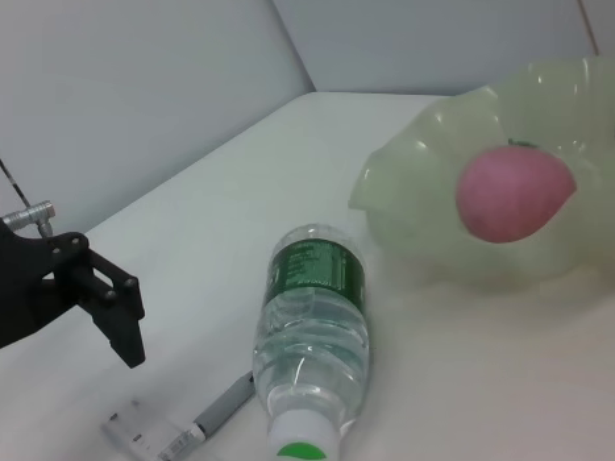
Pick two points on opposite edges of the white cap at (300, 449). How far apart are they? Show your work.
Physical size: about 3.0 cm
Edges: (269, 449), (339, 449)
Size in pixels = 339 - 269 = 70 px
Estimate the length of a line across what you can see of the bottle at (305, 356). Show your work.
Physical size: about 5.7 cm
Edges: (254, 356), (368, 356)
Size in pixels = 368 - 254 = 114 px
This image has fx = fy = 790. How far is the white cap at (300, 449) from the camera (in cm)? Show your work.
Depth = focal length * physical size / size in pixels = 790 * 3.0 / 70 = 33.9 cm
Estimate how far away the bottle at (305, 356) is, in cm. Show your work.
Depth = focal length * physical size / size in pixels = 790 * 5.7 / 114 = 39.5 cm
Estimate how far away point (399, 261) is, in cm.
52.0
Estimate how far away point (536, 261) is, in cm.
42.2
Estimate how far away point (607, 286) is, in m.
0.407
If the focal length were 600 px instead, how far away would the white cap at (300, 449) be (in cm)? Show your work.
Depth = focal length * physical size / size in pixels = 600 * 3.0 / 70 = 25.7 cm
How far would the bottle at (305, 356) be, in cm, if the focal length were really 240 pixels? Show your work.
Depth = focal length * physical size / size in pixels = 240 * 5.7 / 114 = 12.0 cm
